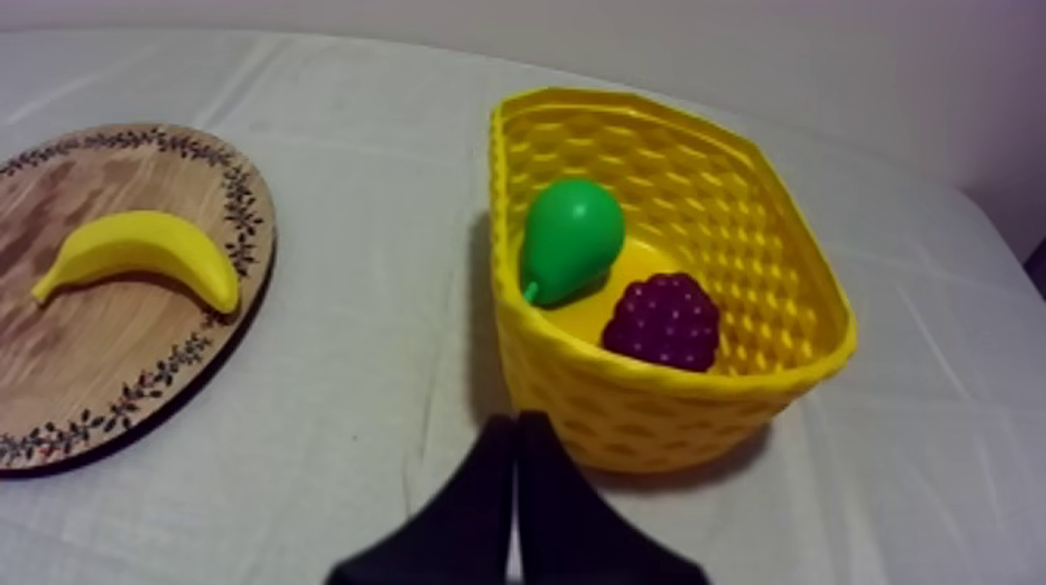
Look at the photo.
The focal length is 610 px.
1. Find the true width of the green pear at (568, 237).
A: 3.4 cm
B: 5.8 cm
C: 10.0 cm
B
2. Measure the basket at (685, 420) to the board at (94, 374), straight line.
A: 29.6 cm
B: 63.9 cm
A
3. Farther one, the board at (94, 374) or the green pear at (568, 237)?
A: the green pear
B: the board
A
4. How do the banana at (140, 254) and the basket at (685, 420) compare, which is closer to the camera?
A: the banana
B: the basket
B
